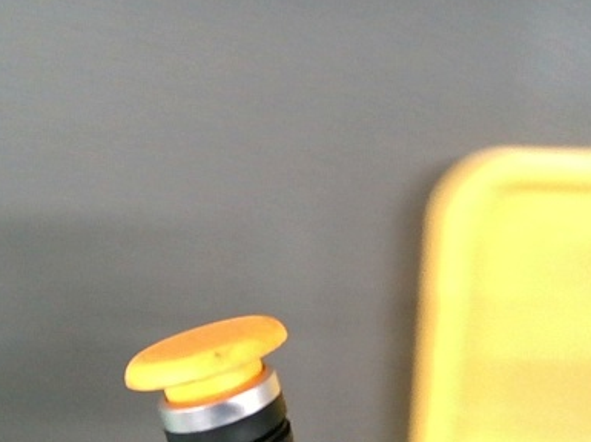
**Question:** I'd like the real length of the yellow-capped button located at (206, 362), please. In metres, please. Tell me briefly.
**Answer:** That's around 0.039 m.

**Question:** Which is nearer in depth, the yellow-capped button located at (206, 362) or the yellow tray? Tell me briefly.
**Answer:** The yellow-capped button sits closer.

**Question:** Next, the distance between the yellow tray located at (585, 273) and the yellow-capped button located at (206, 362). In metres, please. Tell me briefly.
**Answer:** My estimate is 0.259 m.

